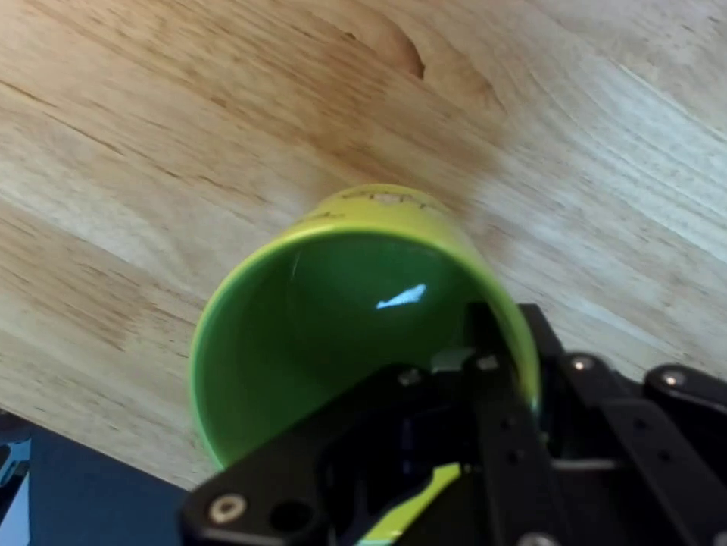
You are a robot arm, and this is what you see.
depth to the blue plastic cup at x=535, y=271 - Not found.
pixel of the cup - x=341, y=289
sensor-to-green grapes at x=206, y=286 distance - Can't see any green grapes.
